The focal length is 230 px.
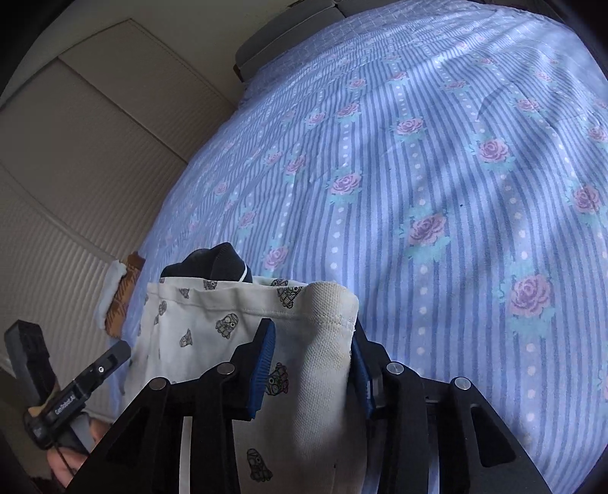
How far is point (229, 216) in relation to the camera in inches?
9.55

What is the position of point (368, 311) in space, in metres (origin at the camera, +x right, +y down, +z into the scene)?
(0.028, 0.023, 0.105)

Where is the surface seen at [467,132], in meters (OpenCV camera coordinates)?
(0.101, -0.082, 0.105)

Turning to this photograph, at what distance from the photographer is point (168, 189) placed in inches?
54.32

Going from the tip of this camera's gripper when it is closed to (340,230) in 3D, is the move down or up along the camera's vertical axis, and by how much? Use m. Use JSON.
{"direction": "up", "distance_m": 0.055}

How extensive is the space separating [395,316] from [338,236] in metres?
0.059

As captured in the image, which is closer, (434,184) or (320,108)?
(434,184)

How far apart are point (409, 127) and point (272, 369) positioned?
0.177 meters

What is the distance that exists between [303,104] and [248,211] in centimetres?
17.8

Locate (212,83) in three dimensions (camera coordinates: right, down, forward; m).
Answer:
(-0.923, -1.727, 1.635)

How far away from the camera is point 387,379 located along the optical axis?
0.069 m

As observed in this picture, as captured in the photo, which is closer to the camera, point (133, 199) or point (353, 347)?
point (353, 347)

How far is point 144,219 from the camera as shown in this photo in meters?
1.221

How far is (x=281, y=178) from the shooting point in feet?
0.667

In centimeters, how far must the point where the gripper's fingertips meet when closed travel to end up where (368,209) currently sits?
7.5

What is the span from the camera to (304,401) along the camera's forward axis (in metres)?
0.084

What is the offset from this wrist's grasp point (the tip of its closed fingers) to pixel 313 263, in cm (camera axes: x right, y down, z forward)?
(0.3, -3.5, 0.9)

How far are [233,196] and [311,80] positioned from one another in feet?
1.014

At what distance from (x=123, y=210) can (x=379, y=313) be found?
1576 mm

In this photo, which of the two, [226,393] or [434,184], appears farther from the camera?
[434,184]

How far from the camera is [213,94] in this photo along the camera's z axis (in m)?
1.689

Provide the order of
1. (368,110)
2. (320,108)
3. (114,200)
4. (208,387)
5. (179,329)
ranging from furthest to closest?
(114,200)
(320,108)
(179,329)
(368,110)
(208,387)

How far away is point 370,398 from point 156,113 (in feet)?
6.720

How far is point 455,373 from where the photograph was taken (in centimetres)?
6.9

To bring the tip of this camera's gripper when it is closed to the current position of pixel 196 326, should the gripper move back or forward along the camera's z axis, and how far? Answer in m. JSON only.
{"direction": "forward", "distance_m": 0.045}

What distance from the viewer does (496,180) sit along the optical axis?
86mm

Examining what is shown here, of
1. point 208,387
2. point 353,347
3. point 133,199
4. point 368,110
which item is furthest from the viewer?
point 133,199
